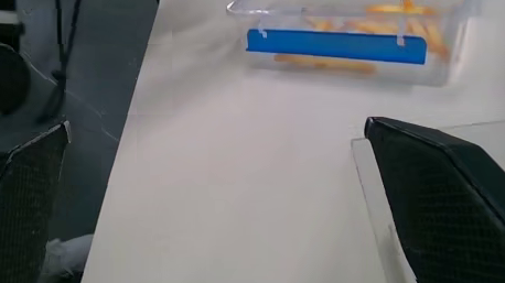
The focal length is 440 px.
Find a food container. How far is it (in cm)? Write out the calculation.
Position in the image: (369, 14)
Edge pixels: (234, 17), (469, 17)
Span in the image = 469 - 234 = 235 px
Physical span ~ 17.9 cm
Depth = focal length * physical span / span in the image = 440 * 17.9 / 235 = 33.5 cm
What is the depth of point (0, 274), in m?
0.065
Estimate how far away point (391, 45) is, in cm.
32.6
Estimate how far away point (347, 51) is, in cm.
34.5
